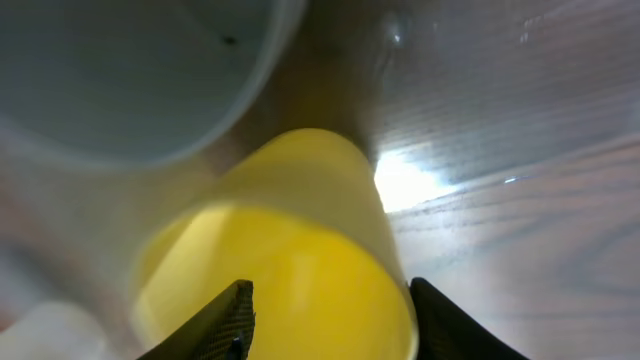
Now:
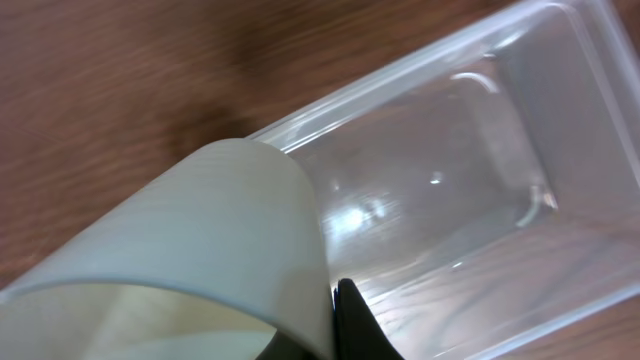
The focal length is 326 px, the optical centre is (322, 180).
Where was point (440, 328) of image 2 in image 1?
[605, 238]
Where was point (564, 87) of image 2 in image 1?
out of view
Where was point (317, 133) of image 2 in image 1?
out of view
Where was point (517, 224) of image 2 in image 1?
out of view
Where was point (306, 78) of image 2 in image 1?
out of view
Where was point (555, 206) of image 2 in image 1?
out of view
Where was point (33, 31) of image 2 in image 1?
out of view
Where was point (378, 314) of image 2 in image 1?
[492, 202]
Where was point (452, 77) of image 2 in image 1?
out of view
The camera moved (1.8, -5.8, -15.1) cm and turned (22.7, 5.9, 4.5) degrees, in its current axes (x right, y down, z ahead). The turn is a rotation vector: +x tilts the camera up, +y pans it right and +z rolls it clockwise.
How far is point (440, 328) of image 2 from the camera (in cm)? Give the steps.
Match in image 1: (605, 238)
Lens distortion: small
Without the rotation = (605, 238) rotated by (-22.7, -5.9, -4.5) degrees = (594, 353)
Disparity in x = 594 - 440 = 154 px
Pixels from centre = 594 - 322 = 272 px
Depth = (focal length · move right - pixels from centre · move ahead) / disparity = (326 · 1.8 - 272 · (-15.1)) / 154 = (586.8 - (-4107.2)) / 154 = 4694 / 154 = 30.5 cm
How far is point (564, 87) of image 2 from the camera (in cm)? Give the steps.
Match in image 1: out of view, so can't triangulate
Estimated depth ≈ 27.6 cm
